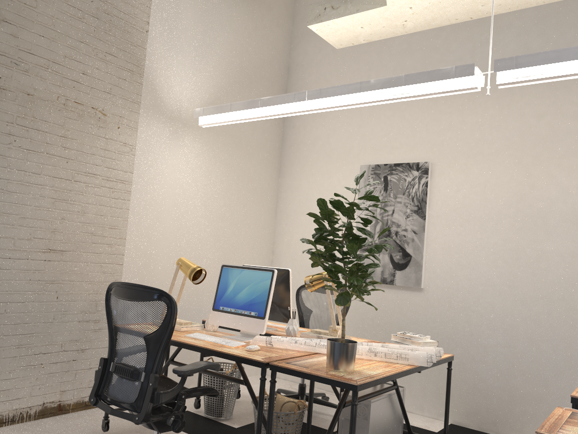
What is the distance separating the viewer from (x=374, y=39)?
13.1ft

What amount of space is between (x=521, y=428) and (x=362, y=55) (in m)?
3.83

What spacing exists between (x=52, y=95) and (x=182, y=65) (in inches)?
52.2

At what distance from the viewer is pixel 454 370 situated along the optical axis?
4402 mm

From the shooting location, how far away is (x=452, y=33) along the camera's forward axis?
15.6ft

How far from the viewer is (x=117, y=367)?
2642mm

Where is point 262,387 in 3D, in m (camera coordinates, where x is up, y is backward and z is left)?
(-0.87, -2.66, 0.14)

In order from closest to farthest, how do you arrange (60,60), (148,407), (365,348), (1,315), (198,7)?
(148,407), (365,348), (1,315), (60,60), (198,7)

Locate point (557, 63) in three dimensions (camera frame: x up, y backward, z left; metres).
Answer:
(0.87, -2.70, -1.45)

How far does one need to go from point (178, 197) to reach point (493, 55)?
312cm

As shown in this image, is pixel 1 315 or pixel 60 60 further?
pixel 60 60

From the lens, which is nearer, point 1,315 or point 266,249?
point 1,315

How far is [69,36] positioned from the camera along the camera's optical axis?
3.73m

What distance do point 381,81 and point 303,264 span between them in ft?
8.68

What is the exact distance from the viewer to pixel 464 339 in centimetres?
438

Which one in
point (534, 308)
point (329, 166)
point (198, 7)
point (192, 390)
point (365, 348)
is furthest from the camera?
point (329, 166)

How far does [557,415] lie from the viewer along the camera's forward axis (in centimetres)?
215

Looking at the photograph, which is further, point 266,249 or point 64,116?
point 266,249

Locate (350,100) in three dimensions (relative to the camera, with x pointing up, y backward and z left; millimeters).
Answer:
(854, -3456, -427)

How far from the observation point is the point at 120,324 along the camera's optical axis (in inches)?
107

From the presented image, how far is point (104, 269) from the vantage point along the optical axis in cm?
401

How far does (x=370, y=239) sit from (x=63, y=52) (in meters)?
3.13

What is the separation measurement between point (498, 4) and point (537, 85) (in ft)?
3.96
